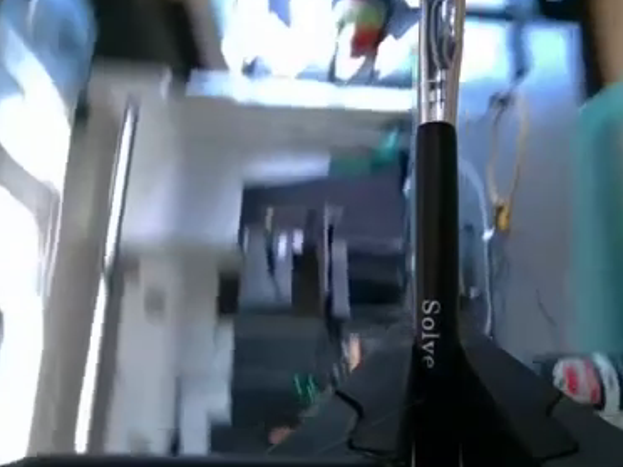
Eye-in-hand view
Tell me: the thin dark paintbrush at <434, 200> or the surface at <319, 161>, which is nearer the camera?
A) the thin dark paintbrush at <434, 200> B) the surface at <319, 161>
A)
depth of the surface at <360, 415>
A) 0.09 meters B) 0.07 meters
B)
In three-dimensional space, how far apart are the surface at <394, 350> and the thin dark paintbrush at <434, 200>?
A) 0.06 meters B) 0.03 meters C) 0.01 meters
B)
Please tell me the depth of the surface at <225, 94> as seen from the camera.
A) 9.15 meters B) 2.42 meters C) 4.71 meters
C)
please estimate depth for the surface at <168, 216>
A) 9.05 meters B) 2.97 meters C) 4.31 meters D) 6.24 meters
C)
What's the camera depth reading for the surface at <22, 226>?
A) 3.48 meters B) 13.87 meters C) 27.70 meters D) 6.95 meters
A)
